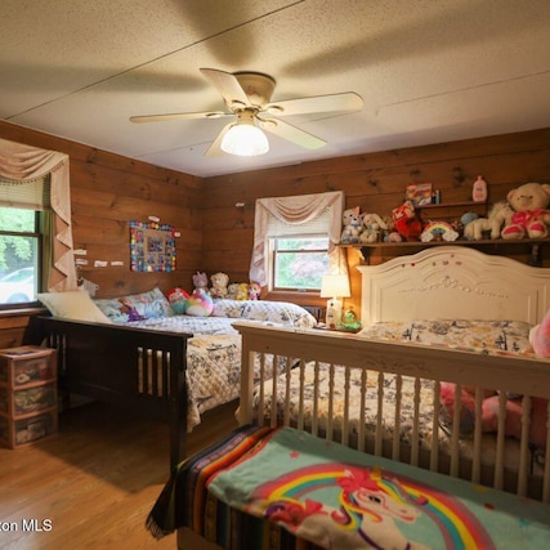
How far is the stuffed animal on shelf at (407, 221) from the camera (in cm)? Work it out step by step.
Edges: (407, 201), (407, 241)
True span ≈ 35.1 cm
Apparent span = 241 − 201 = 40 px
Focal length ≈ 400 px
Distance = focal length × true span / apparent span = 400 × 35.1 / 40 = 351.0 cm
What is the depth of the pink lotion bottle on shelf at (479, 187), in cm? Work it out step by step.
Edges: (479, 175), (479, 203)
True span ≈ 22.3 cm
Apparent span = 203 − 175 = 28 px
Distance = focal length × true span / apparent span = 400 × 22.3 / 28 = 318.6 cm
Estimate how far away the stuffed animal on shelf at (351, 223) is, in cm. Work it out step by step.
Edges: (354, 207), (350, 243)
True span ≈ 34.5 cm
Apparent span = √((354 − 350)² + (243 − 207)²) = 36 px
Distance = focal length × true span / apparent span = 400 × 34.5 / 36 = 383.3 cm
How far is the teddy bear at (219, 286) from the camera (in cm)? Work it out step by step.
Edges: (219, 272), (219, 297)
True span ≈ 29.1 cm
Apparent span = 297 − 272 = 25 px
Distance = focal length × true span / apparent span = 400 × 29.1 / 25 = 465.6 cm
